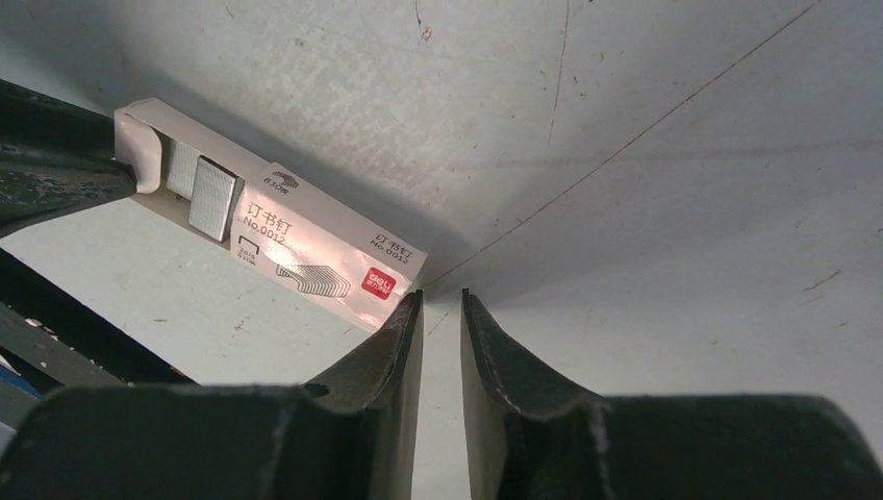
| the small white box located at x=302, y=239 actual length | 0.094 metres |
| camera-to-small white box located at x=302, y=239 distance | 0.126 metres |
